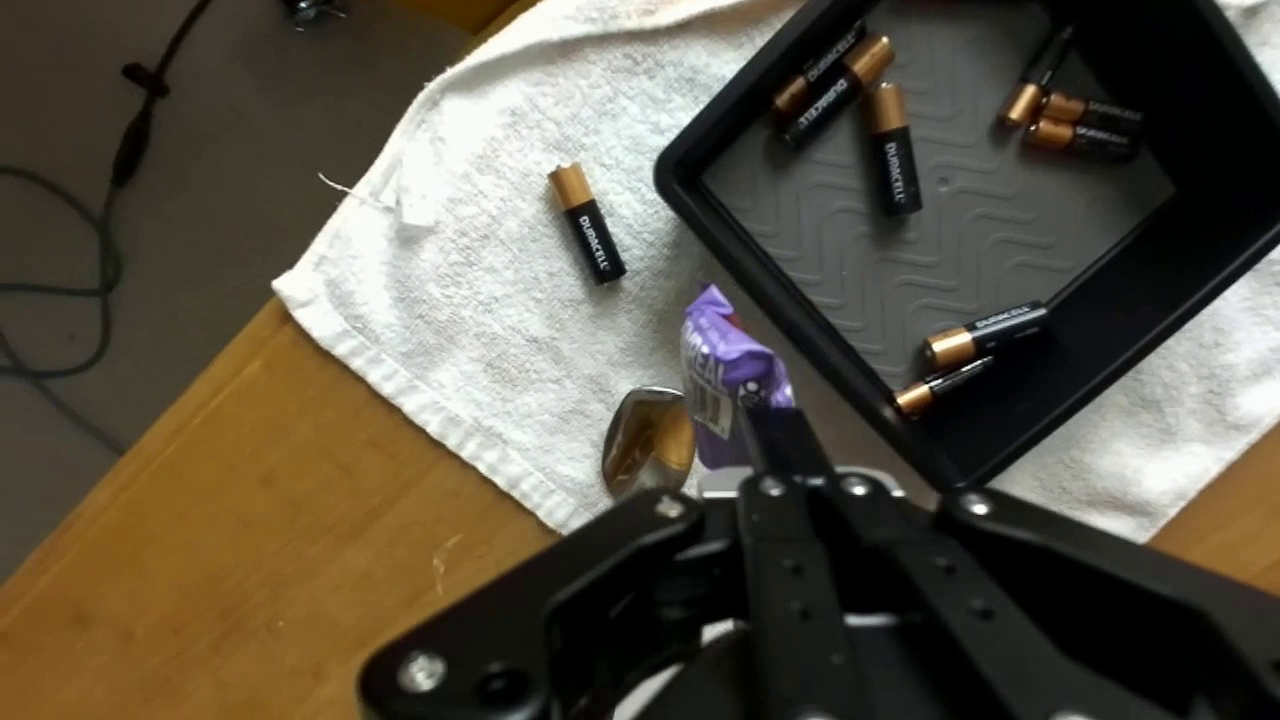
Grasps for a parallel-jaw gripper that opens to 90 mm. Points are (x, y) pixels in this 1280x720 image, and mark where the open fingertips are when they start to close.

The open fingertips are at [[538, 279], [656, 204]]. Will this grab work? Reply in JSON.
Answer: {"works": false, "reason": "blocked"}

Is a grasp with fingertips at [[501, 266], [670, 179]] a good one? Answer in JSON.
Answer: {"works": false, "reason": "blocked"}

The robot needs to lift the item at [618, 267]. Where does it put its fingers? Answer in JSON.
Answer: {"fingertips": [[539, 154], [633, 289]]}

